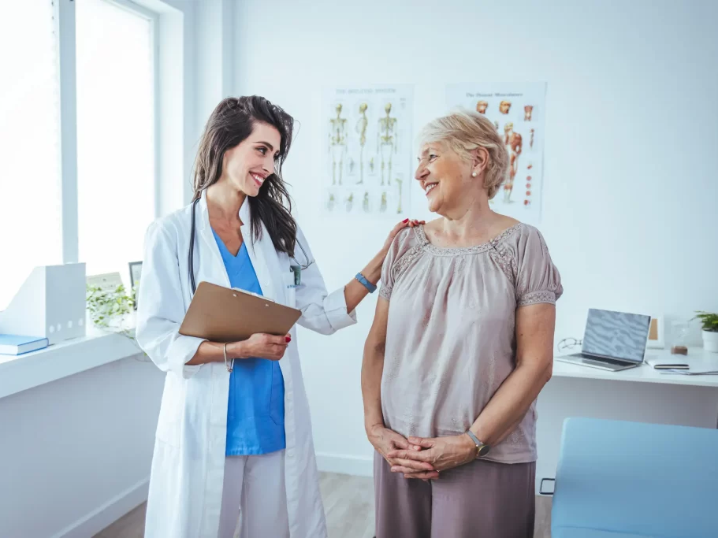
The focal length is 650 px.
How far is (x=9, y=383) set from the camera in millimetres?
2067

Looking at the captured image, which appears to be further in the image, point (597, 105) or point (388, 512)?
point (597, 105)

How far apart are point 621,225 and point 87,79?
96.3 inches

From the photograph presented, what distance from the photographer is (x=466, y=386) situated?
139 centimetres

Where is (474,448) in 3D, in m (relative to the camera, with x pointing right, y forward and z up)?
(0.24, 1.36, -0.38)

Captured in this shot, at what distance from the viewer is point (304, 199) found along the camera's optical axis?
11.0 ft

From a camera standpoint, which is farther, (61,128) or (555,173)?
(555,173)

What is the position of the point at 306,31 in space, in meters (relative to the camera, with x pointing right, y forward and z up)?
(-0.27, 3.29, 1.21)

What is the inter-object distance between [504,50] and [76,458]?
2.56m

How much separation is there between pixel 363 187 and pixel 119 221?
119 centimetres

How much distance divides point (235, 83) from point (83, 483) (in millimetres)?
2085

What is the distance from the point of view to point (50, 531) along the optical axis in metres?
2.39

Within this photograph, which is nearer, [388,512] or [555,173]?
[388,512]

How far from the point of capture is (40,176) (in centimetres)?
249

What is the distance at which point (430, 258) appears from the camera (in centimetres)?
148

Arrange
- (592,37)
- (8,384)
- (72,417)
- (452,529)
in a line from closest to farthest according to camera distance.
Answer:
(452,529) → (8,384) → (72,417) → (592,37)

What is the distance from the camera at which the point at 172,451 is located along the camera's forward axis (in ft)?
5.54

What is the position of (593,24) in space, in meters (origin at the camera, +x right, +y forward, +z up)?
(1.05, 2.92, 1.10)

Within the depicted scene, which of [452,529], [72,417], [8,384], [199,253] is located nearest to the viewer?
[452,529]

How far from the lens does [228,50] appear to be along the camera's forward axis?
337 cm

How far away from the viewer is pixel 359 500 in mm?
3020

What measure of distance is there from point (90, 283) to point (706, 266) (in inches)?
105

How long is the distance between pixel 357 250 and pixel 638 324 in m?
1.36
